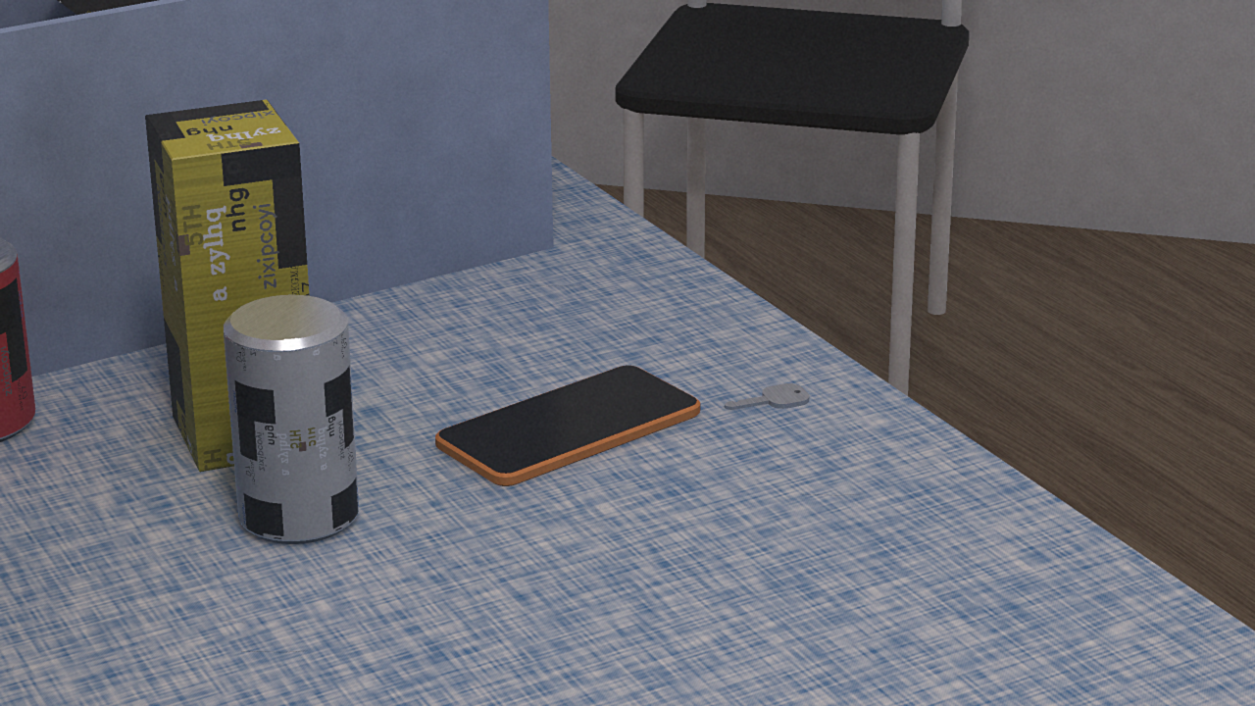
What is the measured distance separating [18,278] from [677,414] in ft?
1.281

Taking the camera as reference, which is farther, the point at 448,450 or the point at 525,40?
the point at 525,40

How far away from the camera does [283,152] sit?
140.3 centimetres

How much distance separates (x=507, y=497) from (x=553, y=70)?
2967mm

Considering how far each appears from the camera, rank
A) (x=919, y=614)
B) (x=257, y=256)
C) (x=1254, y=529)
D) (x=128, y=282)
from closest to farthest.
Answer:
1. (x=919, y=614)
2. (x=257, y=256)
3. (x=128, y=282)
4. (x=1254, y=529)

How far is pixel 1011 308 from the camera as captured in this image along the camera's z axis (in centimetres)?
393.9

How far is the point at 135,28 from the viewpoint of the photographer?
5.023ft

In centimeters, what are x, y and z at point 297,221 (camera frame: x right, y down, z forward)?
(-18.3, -7.3, 142.2)

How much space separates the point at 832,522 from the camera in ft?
4.616

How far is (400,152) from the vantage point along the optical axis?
65.45 inches

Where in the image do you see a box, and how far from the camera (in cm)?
(221, 247), 141.2 cm

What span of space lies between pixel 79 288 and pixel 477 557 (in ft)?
1.172

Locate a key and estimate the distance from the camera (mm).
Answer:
(775, 397), 1539 mm

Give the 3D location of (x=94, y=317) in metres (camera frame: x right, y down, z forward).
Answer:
(-0.330, -0.022, 1.587)

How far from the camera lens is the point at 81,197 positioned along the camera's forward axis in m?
1.552

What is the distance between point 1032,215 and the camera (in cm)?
423.8

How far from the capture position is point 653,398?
152.7 cm

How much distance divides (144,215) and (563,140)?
2839 mm

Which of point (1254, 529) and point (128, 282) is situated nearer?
point (128, 282)
